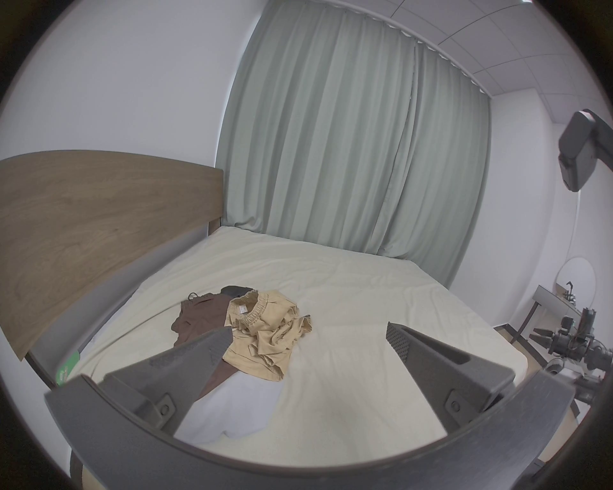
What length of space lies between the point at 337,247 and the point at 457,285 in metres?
1.71

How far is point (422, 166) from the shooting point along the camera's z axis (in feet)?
4.21

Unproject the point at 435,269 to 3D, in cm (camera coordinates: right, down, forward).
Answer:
(155.2, 28.9, 167.2)

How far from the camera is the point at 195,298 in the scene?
1.562ft

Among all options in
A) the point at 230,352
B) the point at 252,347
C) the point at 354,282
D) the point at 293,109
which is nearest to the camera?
the point at 230,352

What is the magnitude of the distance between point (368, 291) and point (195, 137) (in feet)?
4.58

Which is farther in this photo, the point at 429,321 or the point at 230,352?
the point at 429,321

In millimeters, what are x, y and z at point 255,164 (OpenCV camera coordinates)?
(-401, -643, 1204)

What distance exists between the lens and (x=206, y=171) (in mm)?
930

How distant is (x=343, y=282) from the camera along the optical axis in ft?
3.00

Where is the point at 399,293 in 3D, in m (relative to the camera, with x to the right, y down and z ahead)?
(0.569, 0.293, 0.908)

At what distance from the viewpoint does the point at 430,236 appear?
5.076ft

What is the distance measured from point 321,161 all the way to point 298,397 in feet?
4.74

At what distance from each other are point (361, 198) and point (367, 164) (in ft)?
0.99

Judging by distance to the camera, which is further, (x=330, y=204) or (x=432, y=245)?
(x=432, y=245)

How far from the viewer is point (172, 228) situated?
68.4cm

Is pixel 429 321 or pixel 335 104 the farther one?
pixel 335 104

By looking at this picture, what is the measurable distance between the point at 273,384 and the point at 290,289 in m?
0.45

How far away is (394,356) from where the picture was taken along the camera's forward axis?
0.47 metres

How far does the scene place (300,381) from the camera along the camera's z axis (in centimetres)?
35.5

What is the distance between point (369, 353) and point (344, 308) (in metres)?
0.24

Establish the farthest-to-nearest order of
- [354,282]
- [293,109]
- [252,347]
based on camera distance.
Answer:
1. [293,109]
2. [354,282]
3. [252,347]

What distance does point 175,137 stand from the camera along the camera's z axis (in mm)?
617
